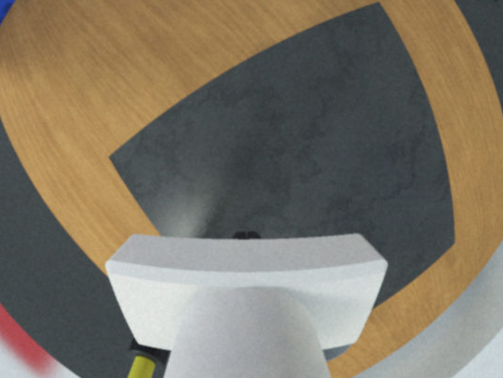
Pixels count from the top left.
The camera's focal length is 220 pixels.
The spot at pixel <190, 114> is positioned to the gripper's left.
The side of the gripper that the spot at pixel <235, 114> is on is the left.
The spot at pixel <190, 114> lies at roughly 24.4 centimetres from the camera.
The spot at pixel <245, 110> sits 14.5 centimetres from the gripper's fingertips.
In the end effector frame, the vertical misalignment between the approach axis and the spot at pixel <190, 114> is 8.9 centimetres up.
